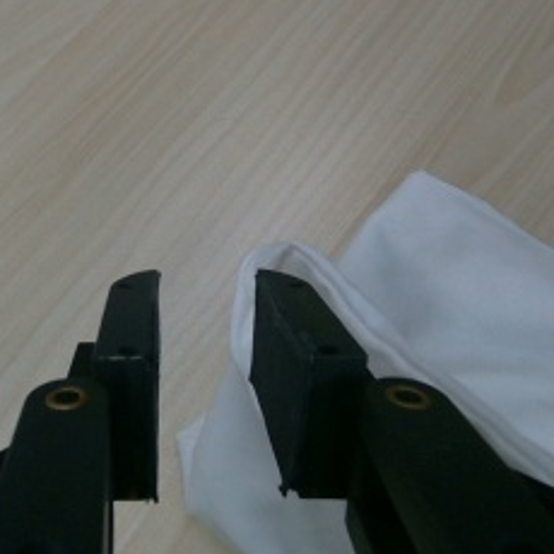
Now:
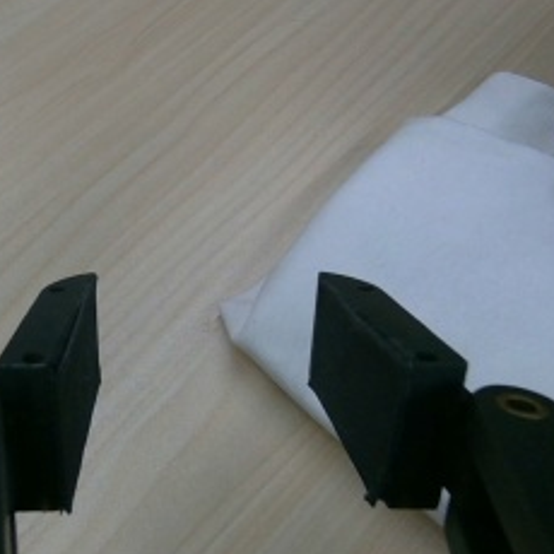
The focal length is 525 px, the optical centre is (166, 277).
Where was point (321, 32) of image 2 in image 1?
[250, 131]
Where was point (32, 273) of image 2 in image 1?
[2, 410]
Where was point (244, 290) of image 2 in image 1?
[198, 410]
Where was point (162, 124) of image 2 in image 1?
[108, 243]
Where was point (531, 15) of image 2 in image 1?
[443, 99]
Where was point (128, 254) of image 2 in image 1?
hidden
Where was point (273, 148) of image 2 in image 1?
[214, 261]
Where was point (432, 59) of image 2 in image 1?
[355, 153]
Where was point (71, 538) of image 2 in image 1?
out of view
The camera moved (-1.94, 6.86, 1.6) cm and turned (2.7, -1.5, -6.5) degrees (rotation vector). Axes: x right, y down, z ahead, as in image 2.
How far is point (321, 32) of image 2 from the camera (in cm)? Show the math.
Match in image 1: (250, 131)
Lens distortion: small
Without the rotation = (250, 131) rotated by (-2.7, 1.5, 6.5) degrees = (278, 168)
Parallax in y = 168 - 32 = 136 px
Pixels from centre = 168 - 277 = -109 px
Depth = (focal length * move down - pixels from centre * move ahead) / parallax = (525 * 6.86 - (-109) * 1.6) / 136 = (3601.5 - (-174.4)) / 136 = 3775.9 / 136 = 27.8 cm
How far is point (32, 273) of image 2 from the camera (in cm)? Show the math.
Match in image 1: (2, 410)
Lens distortion: small
Without the rotation = (2, 410) rotated by (-2.7, 1.5, 6.5) degrees = (0, 417)
Parallax in y = 417 - 273 = 144 px
Pixels from centre = 417 - 277 = 140 px
Depth = (focal length * move down - pixels from centre * move ahead) / parallax = (525 * 6.86 - 140 * 1.6) / 144 = (3601.5 - 224) / 144 = 3377.5 / 144 = 23.5 cm
